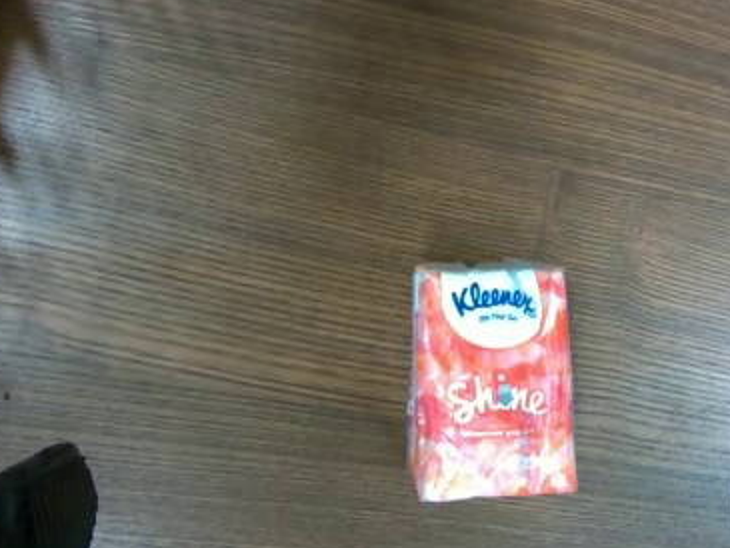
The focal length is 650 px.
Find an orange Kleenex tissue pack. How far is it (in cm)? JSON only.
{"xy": [491, 385], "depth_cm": 20.6}
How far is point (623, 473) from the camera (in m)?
0.25
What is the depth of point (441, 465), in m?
0.20
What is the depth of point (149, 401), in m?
0.22
